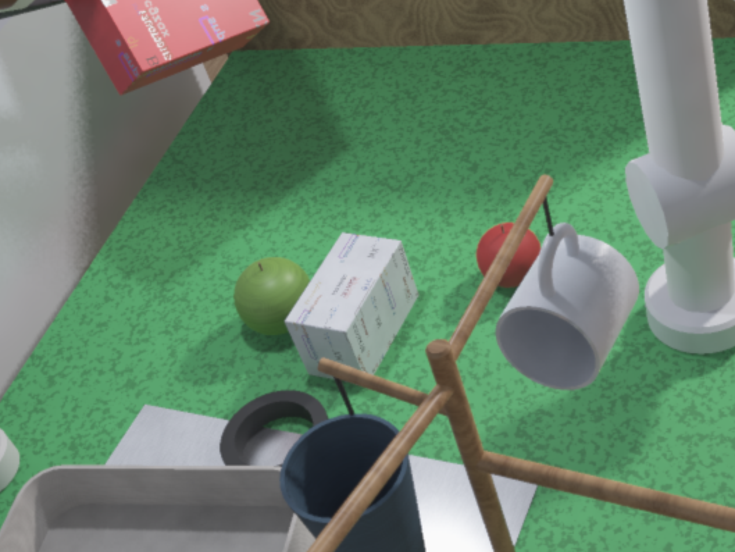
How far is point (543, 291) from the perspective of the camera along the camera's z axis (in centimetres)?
76.8

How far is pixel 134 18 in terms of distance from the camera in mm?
1062

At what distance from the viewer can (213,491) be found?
3.410ft

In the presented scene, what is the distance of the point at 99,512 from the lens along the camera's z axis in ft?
3.566

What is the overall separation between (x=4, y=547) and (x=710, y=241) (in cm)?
66.2

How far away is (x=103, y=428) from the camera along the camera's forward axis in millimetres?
1170

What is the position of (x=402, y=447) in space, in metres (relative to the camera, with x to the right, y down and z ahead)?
(0.018, 0.091, 0.616)

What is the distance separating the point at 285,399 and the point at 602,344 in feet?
1.333

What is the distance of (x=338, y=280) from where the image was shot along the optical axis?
1119 millimetres

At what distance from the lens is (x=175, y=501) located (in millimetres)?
1064

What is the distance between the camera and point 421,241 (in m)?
1.247

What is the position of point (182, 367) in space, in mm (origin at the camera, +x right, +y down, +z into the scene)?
(-189, 94, 1204)

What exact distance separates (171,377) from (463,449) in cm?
56.5

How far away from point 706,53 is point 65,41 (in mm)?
839
